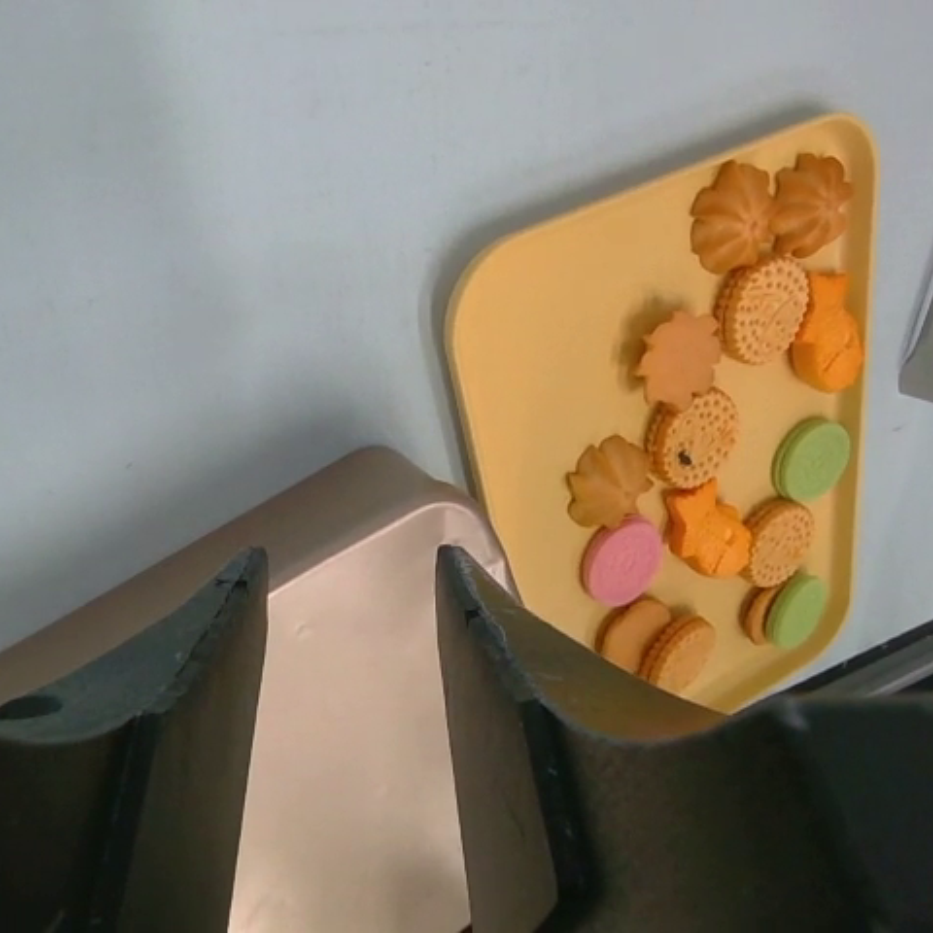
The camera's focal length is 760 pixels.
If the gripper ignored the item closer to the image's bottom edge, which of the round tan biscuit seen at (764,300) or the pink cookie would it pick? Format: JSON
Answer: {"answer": "the round tan biscuit"}
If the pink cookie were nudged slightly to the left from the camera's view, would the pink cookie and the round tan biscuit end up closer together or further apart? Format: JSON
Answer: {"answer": "further apart"}
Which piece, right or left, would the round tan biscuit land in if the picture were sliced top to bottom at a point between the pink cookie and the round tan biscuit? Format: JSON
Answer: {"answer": "right"}
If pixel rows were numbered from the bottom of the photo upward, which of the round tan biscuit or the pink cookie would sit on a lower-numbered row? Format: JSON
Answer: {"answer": "the pink cookie"}
